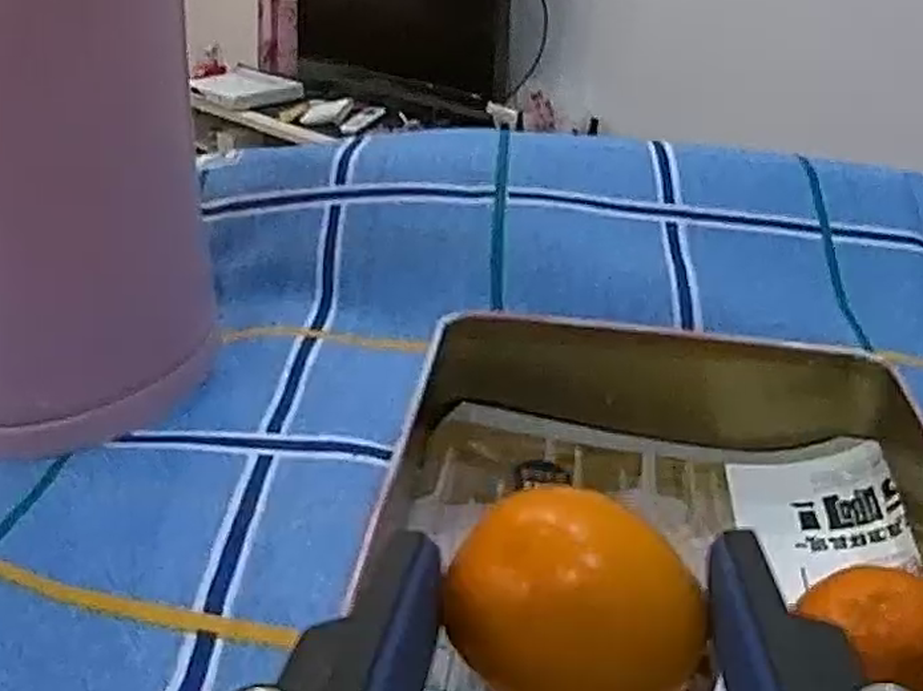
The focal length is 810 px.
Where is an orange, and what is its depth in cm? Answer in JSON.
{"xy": [577, 611], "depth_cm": 10.6}
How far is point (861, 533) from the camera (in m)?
0.239
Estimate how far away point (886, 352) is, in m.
0.331
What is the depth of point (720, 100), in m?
1.538
